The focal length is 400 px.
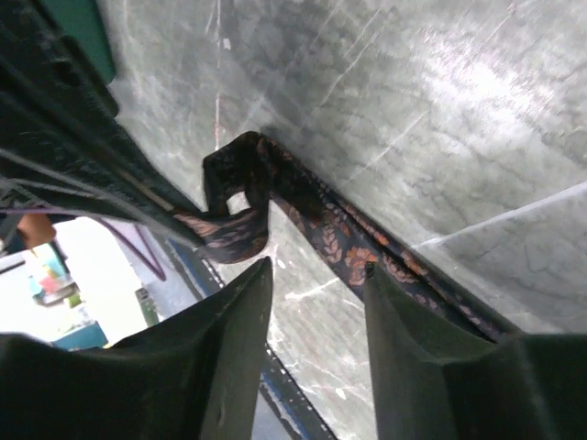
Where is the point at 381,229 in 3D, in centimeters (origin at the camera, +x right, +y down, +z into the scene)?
(3.9, 0.4, 17.3)

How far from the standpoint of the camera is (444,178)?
136 mm

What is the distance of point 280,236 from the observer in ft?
0.868

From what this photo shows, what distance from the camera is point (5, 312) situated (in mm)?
2882

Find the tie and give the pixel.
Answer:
(340, 240)

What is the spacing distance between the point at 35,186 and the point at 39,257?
3244 millimetres

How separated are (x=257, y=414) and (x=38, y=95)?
1.617 feet

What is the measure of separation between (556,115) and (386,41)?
6.1 cm

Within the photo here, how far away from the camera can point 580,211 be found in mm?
102

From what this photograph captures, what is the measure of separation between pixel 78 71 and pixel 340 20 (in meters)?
0.097

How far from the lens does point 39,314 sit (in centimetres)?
286.3

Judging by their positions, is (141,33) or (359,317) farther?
(141,33)

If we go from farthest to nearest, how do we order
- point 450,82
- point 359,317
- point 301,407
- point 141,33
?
1. point 301,407
2. point 141,33
3. point 359,317
4. point 450,82

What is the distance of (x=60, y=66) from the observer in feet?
0.483

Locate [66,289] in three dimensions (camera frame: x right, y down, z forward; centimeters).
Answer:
(-157.8, 48.5, 293.8)

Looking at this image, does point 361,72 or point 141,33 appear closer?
point 361,72

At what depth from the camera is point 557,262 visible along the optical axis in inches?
4.48

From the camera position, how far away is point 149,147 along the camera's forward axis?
0.426 metres
